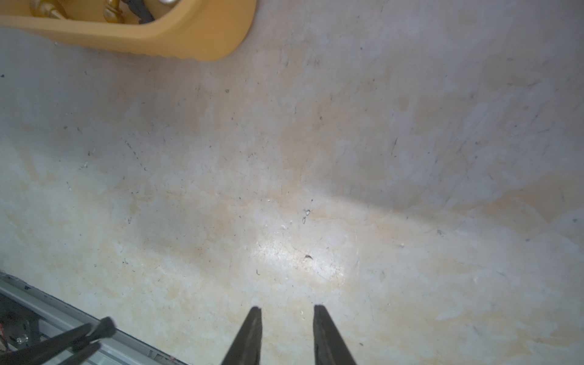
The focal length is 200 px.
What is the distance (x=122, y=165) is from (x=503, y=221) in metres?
0.328

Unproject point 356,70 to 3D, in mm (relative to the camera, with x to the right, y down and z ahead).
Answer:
(48, -78, 142)

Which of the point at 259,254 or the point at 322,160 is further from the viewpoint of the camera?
the point at 259,254

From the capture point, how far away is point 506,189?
13.1cm

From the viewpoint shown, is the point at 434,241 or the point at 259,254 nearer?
the point at 434,241

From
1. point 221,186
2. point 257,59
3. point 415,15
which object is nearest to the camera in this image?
point 415,15

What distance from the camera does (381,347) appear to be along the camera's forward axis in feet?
0.564

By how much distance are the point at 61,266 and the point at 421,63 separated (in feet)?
1.464

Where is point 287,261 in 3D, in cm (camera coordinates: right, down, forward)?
(-0.1, 5.9, 18.1)

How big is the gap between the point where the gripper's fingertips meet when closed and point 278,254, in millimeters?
88

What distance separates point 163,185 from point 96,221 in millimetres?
113

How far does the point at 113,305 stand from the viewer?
257 millimetres

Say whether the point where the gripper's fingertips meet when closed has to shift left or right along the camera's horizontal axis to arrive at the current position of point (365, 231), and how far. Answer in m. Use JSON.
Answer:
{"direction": "right", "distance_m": 0.059}

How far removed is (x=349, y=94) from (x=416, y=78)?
4.2 cm

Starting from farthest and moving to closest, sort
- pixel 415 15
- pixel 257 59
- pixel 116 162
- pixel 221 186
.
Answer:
1. pixel 116 162
2. pixel 221 186
3. pixel 257 59
4. pixel 415 15

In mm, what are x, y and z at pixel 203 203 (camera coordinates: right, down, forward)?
(-81, 12, 195)

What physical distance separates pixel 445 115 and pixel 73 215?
388 millimetres

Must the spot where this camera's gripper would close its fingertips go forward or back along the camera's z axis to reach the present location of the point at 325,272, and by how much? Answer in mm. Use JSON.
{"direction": "forward", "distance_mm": 78}

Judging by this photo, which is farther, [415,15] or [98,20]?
[98,20]

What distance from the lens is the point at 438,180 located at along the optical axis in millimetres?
140

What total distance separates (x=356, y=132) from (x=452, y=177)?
6.9cm

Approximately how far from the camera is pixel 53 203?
0.253 m

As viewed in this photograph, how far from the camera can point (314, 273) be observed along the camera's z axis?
0.578 ft

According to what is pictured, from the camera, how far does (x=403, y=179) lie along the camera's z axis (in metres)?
0.146

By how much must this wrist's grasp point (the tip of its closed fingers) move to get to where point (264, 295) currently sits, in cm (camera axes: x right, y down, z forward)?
(-2.4, 4.2, 9.9)

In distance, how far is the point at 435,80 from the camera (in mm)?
132

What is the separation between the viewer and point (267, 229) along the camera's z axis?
0.594 feet
